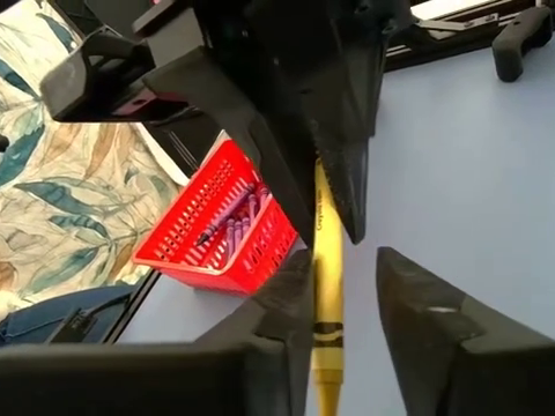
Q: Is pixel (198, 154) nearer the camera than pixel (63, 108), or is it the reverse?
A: Pixel (63, 108).
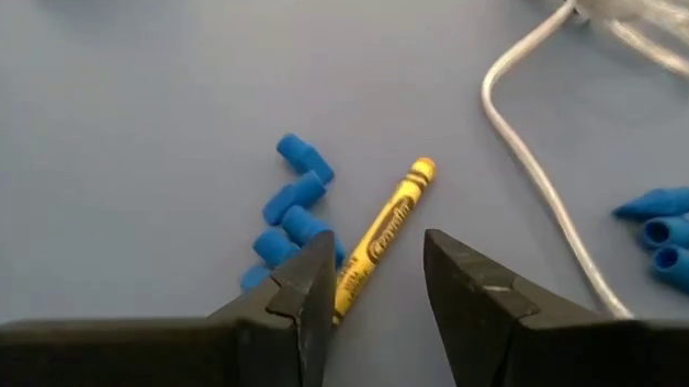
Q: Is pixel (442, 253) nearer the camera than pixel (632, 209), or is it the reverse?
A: Pixel (442, 253).
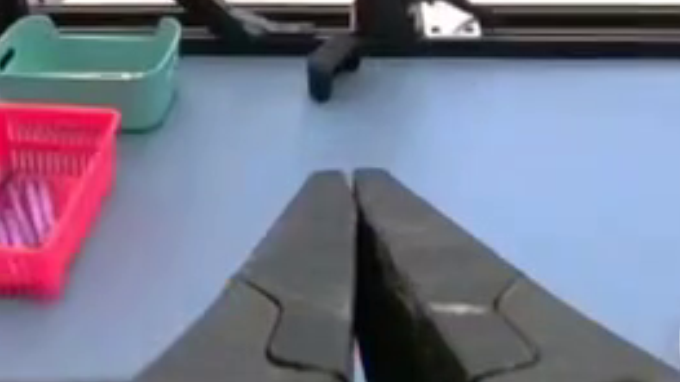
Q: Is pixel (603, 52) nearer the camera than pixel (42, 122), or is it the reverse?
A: Pixel (42, 122).
